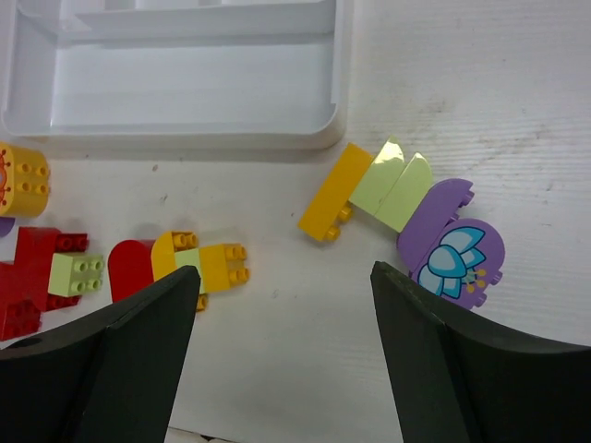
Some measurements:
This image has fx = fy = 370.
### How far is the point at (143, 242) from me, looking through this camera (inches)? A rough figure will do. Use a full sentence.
From the lens, the point at (143, 242) is about 11 inches away.

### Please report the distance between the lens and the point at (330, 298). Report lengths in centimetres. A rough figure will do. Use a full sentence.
Relative to the camera, the point at (330, 298) sits at a depth of 26 centimetres.

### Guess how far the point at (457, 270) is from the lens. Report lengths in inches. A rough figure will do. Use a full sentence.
In this image, the depth of the point at (457, 270) is roughly 9 inches.

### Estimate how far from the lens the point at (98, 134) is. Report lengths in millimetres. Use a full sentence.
The camera is separated from the point at (98, 134) by 290 millimetres.

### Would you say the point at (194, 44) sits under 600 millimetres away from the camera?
Yes.

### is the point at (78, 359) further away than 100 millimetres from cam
No.

